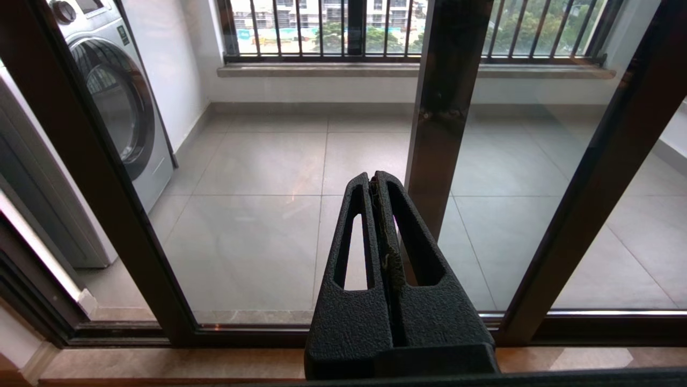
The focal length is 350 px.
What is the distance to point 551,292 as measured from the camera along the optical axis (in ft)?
2.312

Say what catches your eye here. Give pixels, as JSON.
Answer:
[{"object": "bottom rail", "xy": [257, 335]}]
